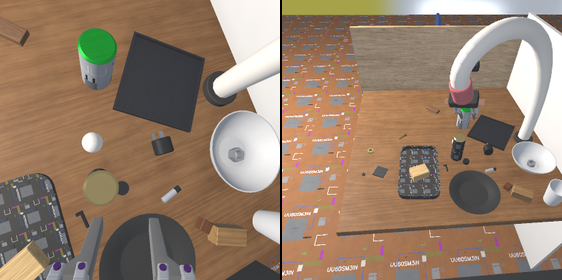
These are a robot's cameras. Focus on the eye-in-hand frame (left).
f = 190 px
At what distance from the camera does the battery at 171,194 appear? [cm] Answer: approximately 42.7 cm
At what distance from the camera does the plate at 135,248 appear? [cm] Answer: approximately 40.4 cm
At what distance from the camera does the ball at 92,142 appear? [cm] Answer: approximately 37.3 cm
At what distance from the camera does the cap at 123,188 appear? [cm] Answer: approximately 40.5 cm
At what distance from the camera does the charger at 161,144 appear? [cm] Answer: approximately 40.6 cm
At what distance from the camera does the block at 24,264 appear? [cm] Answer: approximately 32.3 cm
